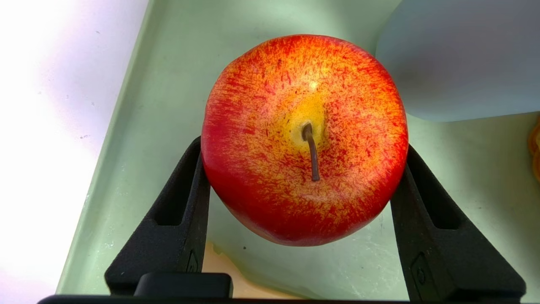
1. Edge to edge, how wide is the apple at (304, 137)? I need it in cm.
6.6 centimetres.
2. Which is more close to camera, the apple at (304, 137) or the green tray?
The apple.
